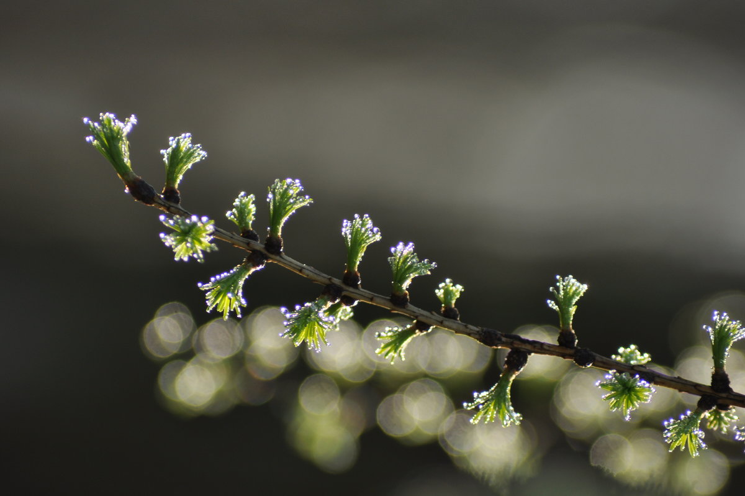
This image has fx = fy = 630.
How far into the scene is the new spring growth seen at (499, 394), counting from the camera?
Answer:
Approximately 12.6 cm.
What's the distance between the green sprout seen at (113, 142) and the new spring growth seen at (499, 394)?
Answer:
Approximately 8.8 cm.
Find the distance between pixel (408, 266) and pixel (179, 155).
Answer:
Approximately 5.0 cm.
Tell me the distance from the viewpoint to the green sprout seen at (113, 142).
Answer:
Approximately 11.4 cm.
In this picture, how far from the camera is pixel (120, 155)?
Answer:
Approximately 11.5 cm.
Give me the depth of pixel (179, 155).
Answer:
Approximately 12.2 cm.
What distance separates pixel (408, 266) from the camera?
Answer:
Approximately 12.8 cm.
